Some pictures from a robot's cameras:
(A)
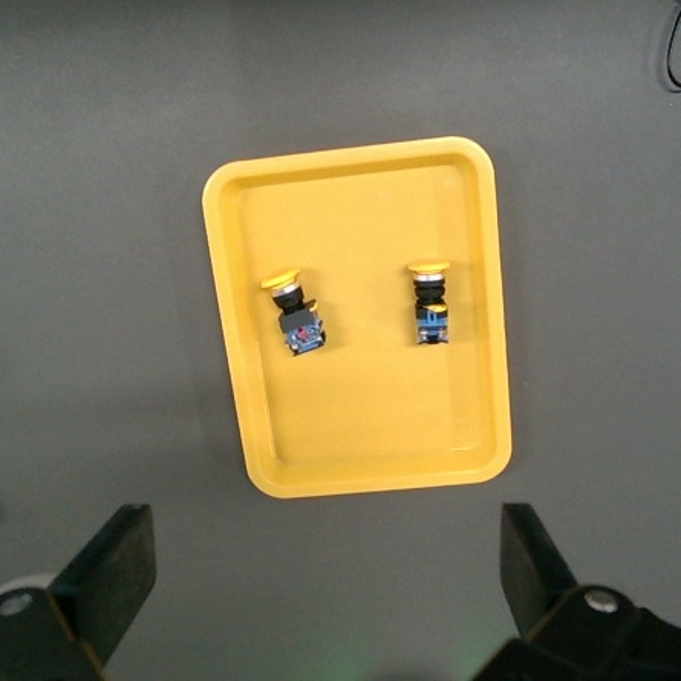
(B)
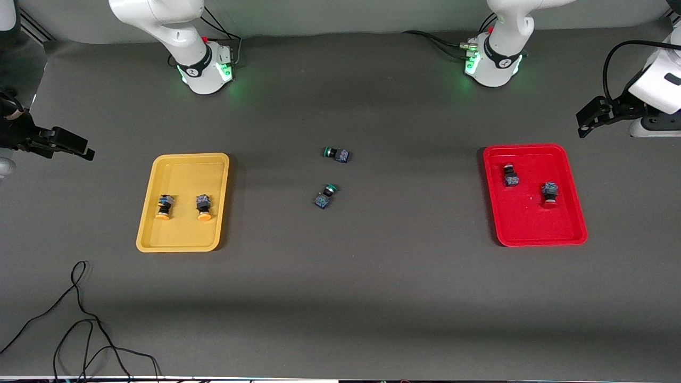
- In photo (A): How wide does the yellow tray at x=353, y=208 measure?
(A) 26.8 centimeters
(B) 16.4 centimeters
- (A) 26.8 centimeters
